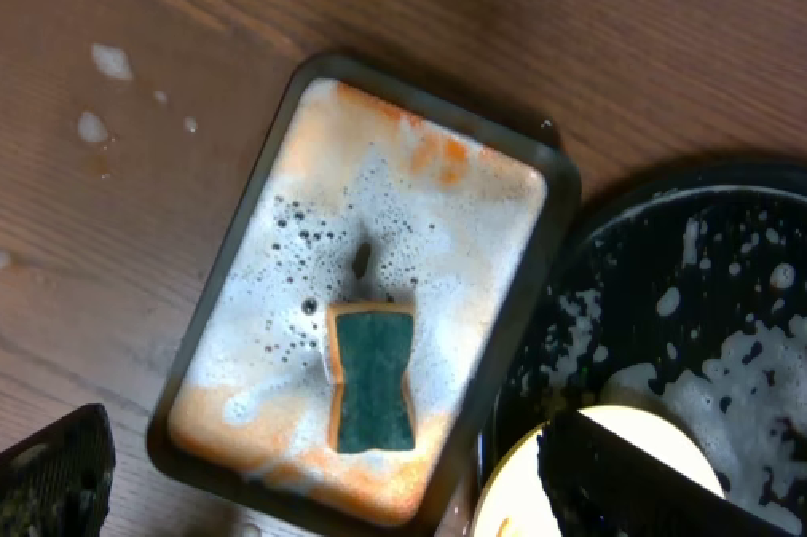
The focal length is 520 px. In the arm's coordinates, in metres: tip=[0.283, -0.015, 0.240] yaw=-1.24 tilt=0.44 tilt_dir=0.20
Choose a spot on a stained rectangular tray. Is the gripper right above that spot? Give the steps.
Stained rectangular tray: at (283, 281)
Going straight down, the gripper lands at: (302, 295)
Offset right in the image: about -0.013 m
Offset up in the image: about 0.009 m
Image right, in the arm's axes = (cos(yaw), sin(yaw)) = (cos(-1.24), sin(-1.24)) = (0.325, -0.946)
Image up, in the arm's axes = (-sin(yaw), cos(yaw)) = (0.946, 0.325)
Move = offset right * image right + offset up * image up = -0.013 * (0.325, -0.946) + 0.009 * (0.946, 0.325) = (0.004, 0.015) m
New position = tip + move = (0.283, -0.015) + (0.004, 0.015) = (0.287, 0.000) m
Distance to move = sqrt(0.004^2 + 0.015^2) = 0.016 m
Lined up (within 0.02 m)? 0.016 < 0.02, so yes
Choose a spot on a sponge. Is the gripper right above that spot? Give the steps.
Sponge: at (372, 327)
Going straight down, the gripper lands at: (302, 295)
Offset right in the image: about 0.043 m
Offset up in the image: about -0.018 m
Image right, in the arm's axes = (cos(yaw), sin(yaw)) = (cos(-1.24), sin(-1.24)) = (0.325, -0.946)
Image up, in the arm's axes = (-sin(yaw), cos(yaw)) = (0.946, 0.325)
Move = offset right * image right + offset up * image up = 0.043 * (0.325, -0.946) + (-0.018) * (0.946, 0.325) = (-0.003, -0.047) m
New position = tip + move = (0.283, -0.015) + (-0.003, -0.047) = (0.280, -0.062) m
Distance to move = sqrt((-0.003)^2 + (-0.047)^2) = 0.047 m
Lined up (within 0.02 m)? 0.047 >= 0.02, so no
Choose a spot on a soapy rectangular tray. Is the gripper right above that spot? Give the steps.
Soapy rectangular tray: at (201, 474)
Going straight down, the gripper lands at: (302, 295)
Offset right in the image: about -0.064 m
Offset up in the image: about -0.116 m
Image right, in the arm's axes = (cos(yaw), sin(yaw)) = (cos(-1.24), sin(-1.24)) = (0.325, -0.946)
Image up, in the arm's axes = (-sin(yaw), cos(yaw)) = (0.946, 0.325)
Move = offset right * image right + offset up * image up = -0.064 * (0.325, -0.946) + (-0.116) * (0.946, 0.325) = (-0.131, 0.023) m
New position = tip + move = (0.283, -0.015) + (-0.131, 0.023) = (0.152, 0.008) m
Distance to move = sqrt((-0.131)^2 + 0.023^2) = 0.133 m
Lined up (within 0.02 m)? 0.133 >= 0.02, so no
